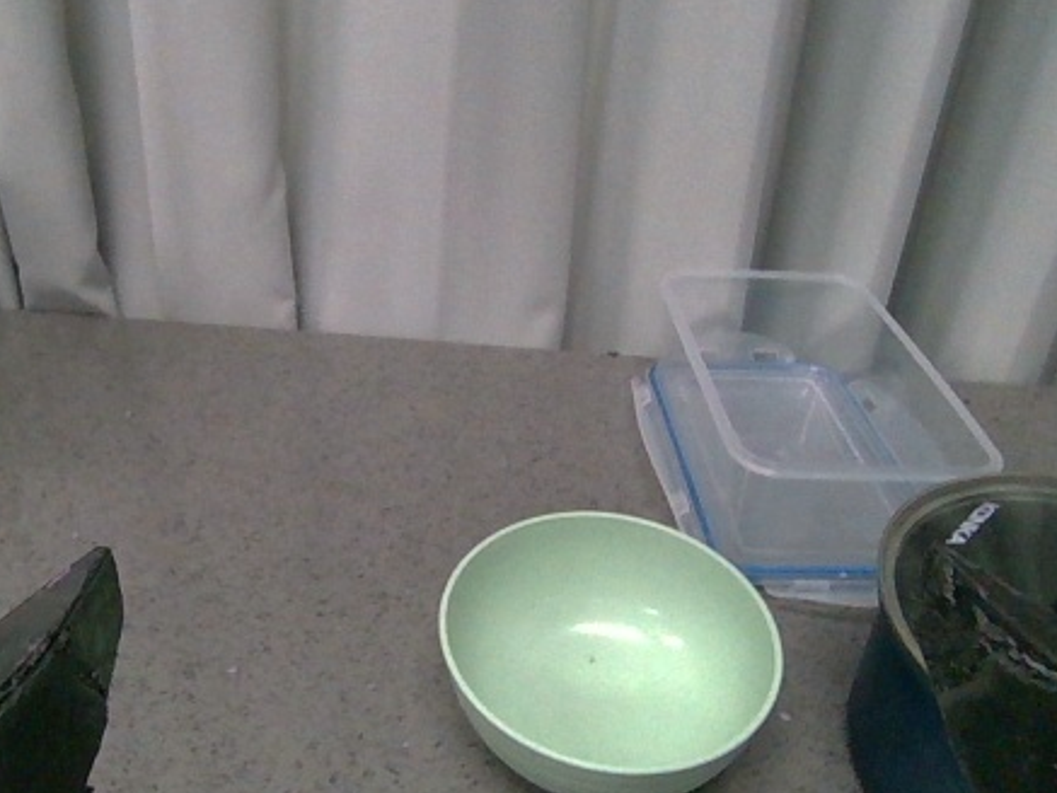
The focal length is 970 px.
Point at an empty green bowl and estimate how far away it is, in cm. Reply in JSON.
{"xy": [613, 656], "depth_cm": 43.2}
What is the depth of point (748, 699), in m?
0.372
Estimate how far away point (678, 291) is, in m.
0.623
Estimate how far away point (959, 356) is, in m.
0.660
